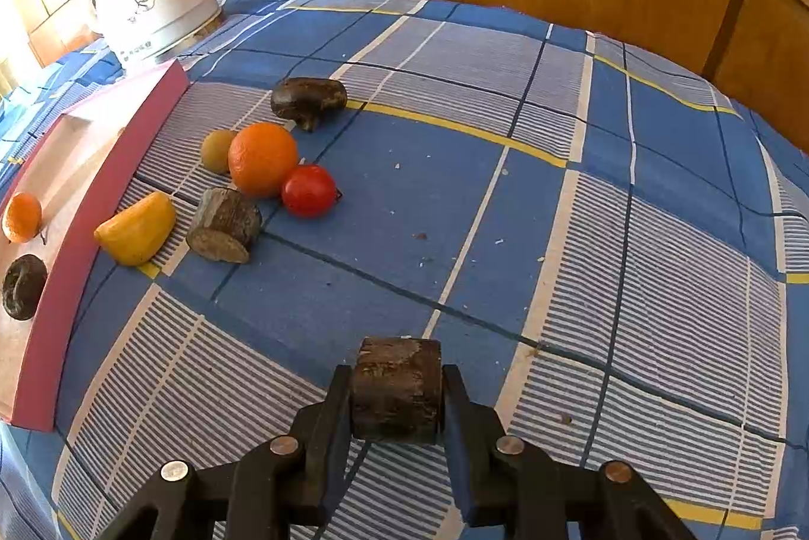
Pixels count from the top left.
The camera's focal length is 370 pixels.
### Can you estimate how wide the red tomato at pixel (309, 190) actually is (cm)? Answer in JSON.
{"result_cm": 2.6}

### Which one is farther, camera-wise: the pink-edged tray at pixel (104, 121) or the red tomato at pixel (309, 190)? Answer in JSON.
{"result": "pink-edged tray"}

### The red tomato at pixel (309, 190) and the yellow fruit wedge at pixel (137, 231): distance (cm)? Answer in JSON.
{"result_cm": 9.7}

